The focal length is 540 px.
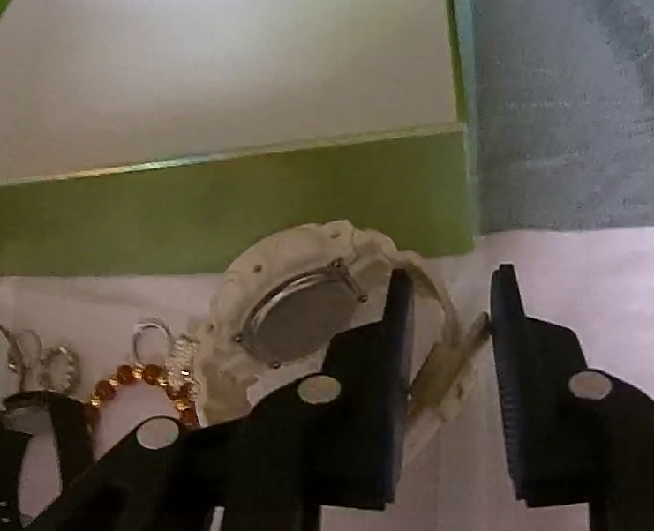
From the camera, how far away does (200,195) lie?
15.3cm

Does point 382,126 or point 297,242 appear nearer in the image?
point 297,242

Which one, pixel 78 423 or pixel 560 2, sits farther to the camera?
pixel 560 2

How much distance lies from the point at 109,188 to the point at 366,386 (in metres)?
0.104

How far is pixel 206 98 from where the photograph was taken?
24.5 cm

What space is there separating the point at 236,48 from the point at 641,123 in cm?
19.2

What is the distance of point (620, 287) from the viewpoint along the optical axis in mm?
163

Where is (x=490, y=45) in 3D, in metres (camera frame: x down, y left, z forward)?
(-0.096, -0.070, 0.216)

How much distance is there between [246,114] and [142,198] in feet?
0.305

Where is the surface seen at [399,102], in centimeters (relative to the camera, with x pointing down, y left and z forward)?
(-6.7, -2.9, 21.6)

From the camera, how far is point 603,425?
0.069m

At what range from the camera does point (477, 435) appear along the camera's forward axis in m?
0.160

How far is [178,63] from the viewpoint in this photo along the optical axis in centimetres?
26.0

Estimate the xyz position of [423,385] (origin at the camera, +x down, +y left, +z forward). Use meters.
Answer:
(0.029, -0.022, 0.129)

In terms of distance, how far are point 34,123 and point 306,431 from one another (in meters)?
0.272

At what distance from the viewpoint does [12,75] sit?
0.290m

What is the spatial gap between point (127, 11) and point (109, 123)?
89 millimetres

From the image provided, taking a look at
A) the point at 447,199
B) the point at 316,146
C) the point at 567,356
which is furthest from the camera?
the point at 447,199

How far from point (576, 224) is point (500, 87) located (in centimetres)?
6.9

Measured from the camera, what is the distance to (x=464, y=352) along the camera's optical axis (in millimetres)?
129

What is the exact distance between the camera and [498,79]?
20.8 centimetres

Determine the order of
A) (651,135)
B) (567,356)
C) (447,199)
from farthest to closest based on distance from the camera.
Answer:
(651,135) > (447,199) > (567,356)

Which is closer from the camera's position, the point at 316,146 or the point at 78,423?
the point at 316,146
